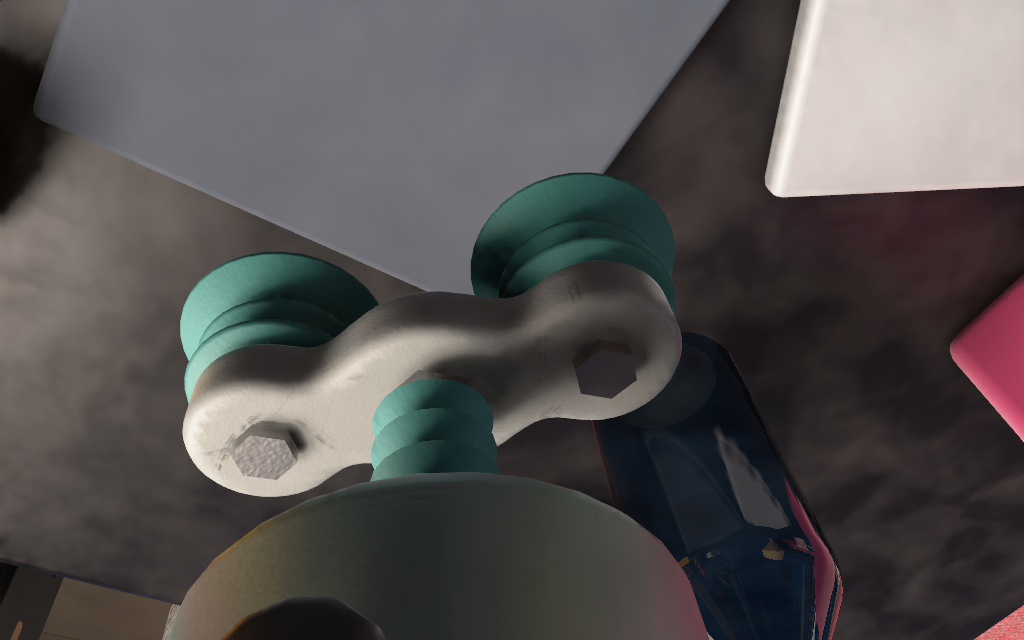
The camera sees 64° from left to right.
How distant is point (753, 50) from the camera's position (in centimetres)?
29.0

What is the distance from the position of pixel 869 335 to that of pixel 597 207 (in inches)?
11.61

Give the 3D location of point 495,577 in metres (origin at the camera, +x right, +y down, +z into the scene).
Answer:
(-0.001, 0.019, 0.060)

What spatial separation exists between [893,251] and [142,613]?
5.329 ft

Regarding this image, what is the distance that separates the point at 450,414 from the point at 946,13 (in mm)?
259

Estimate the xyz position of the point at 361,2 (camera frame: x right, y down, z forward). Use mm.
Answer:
(-47, -99, 257)

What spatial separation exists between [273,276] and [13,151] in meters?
0.21

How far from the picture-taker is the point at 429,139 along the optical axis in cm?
28.6

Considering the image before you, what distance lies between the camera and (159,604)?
1.57m

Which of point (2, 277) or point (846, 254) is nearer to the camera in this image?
point (2, 277)

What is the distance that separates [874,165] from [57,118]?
286 millimetres

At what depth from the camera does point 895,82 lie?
11.34 inches

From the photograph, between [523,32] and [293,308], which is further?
[523,32]

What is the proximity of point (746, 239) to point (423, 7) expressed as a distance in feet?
0.53

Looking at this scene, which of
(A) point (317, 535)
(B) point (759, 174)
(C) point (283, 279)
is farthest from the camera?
(B) point (759, 174)

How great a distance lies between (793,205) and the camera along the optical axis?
33.0 cm

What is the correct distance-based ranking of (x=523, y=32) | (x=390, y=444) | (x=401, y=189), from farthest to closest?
(x=401, y=189) > (x=523, y=32) > (x=390, y=444)

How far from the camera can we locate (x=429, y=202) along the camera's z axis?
300mm

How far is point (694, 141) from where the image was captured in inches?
12.15

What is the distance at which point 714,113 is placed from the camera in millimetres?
303

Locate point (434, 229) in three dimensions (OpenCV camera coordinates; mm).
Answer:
(-29, -34, 307)

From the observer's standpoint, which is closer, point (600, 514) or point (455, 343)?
point (600, 514)

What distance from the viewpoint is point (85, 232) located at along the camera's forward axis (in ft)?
1.00
